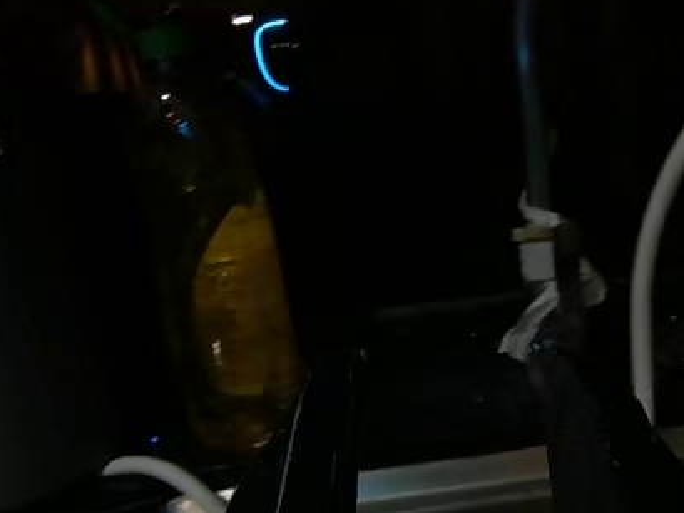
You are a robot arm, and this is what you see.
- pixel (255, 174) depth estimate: 41.3 cm
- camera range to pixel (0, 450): 39.6 cm
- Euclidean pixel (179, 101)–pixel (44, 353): 16.6 cm
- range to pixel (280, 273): 42.2 cm
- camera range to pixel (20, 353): 39.2 cm
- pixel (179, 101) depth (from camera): 39.9 cm
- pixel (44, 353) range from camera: 40.0 cm
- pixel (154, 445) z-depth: 46.0 cm
